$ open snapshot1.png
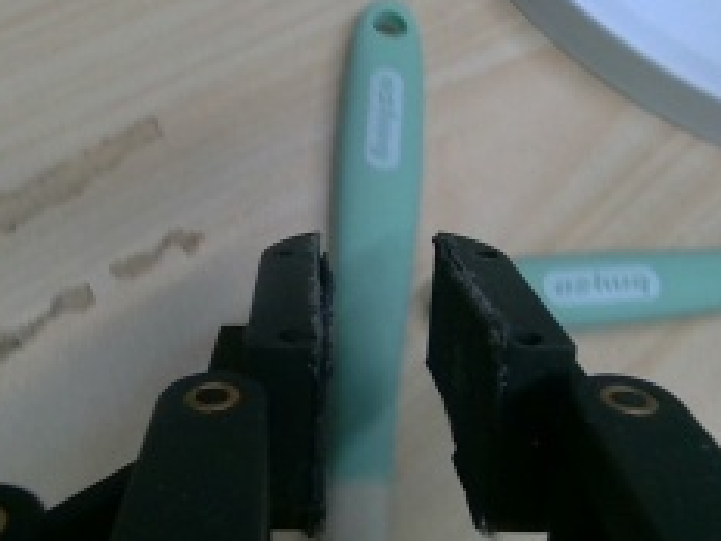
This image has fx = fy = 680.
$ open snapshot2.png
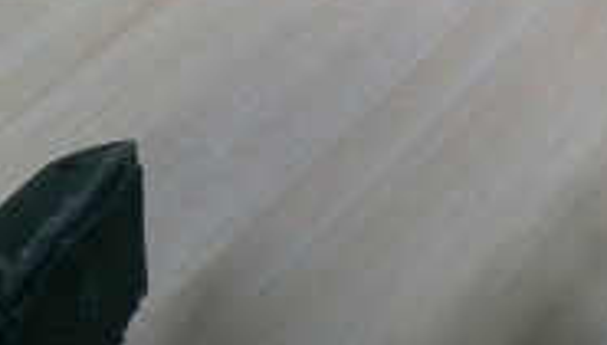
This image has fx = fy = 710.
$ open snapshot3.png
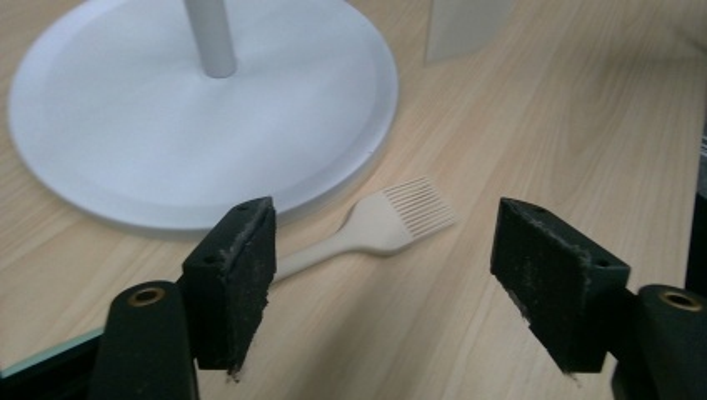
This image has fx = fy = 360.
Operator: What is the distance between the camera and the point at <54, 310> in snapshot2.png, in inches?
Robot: ~3 inches
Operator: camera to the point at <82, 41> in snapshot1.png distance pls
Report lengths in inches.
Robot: ~6 inches
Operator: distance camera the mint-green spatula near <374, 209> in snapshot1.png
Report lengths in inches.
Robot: ~5 inches
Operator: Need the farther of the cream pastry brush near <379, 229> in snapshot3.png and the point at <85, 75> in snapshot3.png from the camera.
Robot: the point at <85, 75> in snapshot3.png
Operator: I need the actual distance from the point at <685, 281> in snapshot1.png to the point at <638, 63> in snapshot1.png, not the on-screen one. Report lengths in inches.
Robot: ~2 inches
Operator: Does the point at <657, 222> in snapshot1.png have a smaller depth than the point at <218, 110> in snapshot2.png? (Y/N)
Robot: N
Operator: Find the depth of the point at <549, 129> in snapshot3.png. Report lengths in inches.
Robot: ~9 inches
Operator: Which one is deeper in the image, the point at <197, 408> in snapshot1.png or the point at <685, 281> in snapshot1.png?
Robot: the point at <685, 281> in snapshot1.png
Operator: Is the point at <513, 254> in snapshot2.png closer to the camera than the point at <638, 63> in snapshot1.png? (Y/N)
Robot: Y
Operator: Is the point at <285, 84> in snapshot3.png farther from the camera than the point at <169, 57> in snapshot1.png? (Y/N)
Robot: Y
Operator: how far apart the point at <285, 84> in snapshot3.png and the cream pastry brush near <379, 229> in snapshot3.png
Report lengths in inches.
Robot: ~4 inches
